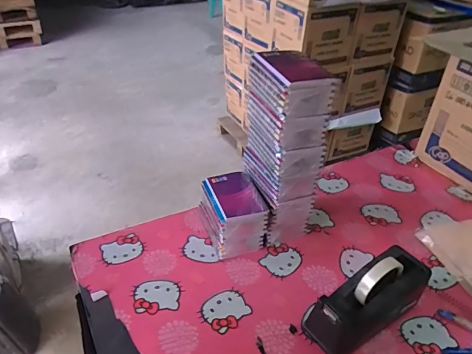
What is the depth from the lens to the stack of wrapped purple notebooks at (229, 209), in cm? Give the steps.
Edge pixels: (221, 174), (249, 252)
Physical size across the view ≈ 16.3 cm
Size in the image = √((249 − 221)² + (252 − 174)²) = 83 px
Focal length ≈ 390 px
Depth = focal length × physical size / size in the image = 390 × 16.3 / 83 = 76.6 cm
